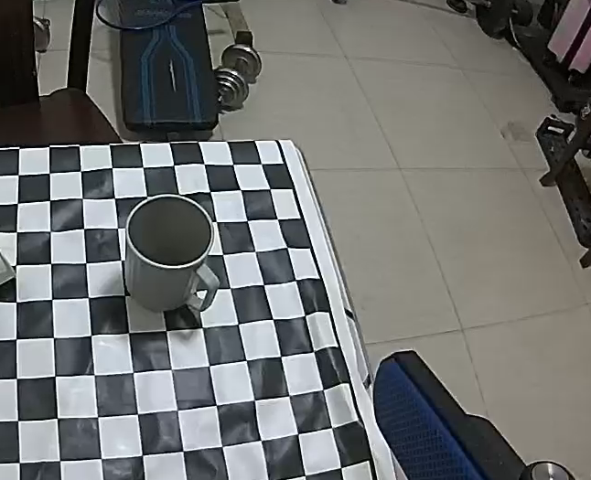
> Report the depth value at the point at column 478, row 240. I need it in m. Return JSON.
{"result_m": 1.82}
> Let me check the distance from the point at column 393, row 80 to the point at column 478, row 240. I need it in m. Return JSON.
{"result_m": 0.76}
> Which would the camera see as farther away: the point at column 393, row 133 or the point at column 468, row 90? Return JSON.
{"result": "point at column 468, row 90"}
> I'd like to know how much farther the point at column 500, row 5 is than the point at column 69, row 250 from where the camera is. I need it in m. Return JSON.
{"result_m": 1.98}
